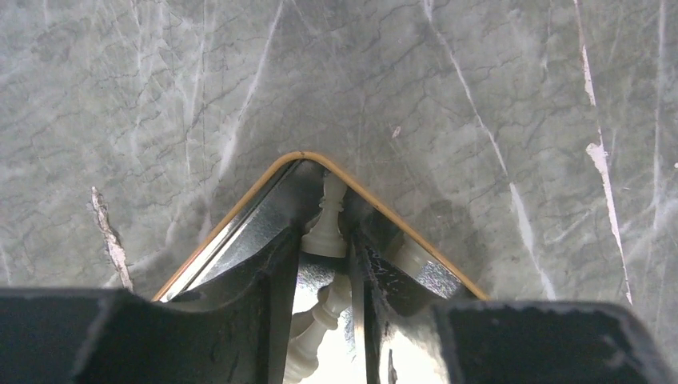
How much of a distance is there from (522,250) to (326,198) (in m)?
0.092

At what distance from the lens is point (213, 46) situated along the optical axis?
14.6cm

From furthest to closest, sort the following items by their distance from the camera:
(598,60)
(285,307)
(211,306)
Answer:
(598,60)
(285,307)
(211,306)

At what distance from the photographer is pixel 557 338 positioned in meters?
0.032

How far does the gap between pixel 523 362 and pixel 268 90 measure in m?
0.139

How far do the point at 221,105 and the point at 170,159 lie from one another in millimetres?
33

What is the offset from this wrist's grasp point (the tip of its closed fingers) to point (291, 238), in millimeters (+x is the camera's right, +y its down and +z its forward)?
(-11, -1, -19)

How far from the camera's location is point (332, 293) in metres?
0.150

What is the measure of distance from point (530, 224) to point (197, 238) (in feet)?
0.492

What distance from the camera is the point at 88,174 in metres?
0.153

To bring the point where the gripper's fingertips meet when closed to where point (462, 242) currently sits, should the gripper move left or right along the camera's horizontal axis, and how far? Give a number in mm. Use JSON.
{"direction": "right", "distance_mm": 62}

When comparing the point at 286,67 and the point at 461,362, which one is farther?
the point at 286,67

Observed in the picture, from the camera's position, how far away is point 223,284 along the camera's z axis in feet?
0.282

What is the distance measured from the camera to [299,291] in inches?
6.08

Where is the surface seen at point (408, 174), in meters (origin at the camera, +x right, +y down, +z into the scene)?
(0.031, -0.009, 0.151)

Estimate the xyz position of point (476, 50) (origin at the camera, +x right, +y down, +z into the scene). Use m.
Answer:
(0.058, -0.060, 0.144)

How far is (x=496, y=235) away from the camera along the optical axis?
15.4 centimetres

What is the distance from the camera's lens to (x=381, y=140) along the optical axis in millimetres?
150

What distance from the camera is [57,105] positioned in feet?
0.491

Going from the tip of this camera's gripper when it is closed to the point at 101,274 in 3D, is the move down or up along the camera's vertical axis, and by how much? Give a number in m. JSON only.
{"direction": "down", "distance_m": 0.020}

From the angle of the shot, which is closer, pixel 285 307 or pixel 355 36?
pixel 285 307

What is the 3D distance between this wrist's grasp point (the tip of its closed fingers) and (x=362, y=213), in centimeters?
2.0

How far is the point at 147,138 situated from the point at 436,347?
15.4 centimetres

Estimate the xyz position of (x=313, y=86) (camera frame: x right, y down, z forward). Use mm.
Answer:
(-11, -46, 147)

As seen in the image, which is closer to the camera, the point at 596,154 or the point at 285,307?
the point at 285,307

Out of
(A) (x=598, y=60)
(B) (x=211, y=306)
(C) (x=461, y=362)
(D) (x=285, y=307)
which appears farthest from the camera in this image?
(A) (x=598, y=60)

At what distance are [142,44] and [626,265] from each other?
0.235 metres
